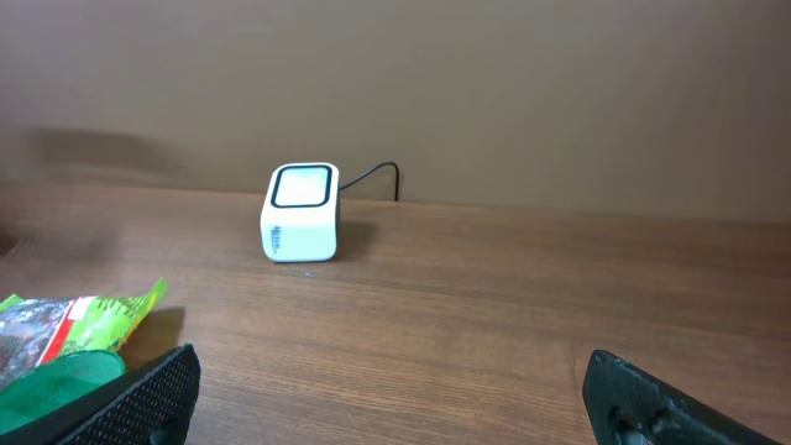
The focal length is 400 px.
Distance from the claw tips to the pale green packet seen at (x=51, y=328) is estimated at 38.4 cm.
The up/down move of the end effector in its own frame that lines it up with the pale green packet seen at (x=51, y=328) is 15.3 cm down.
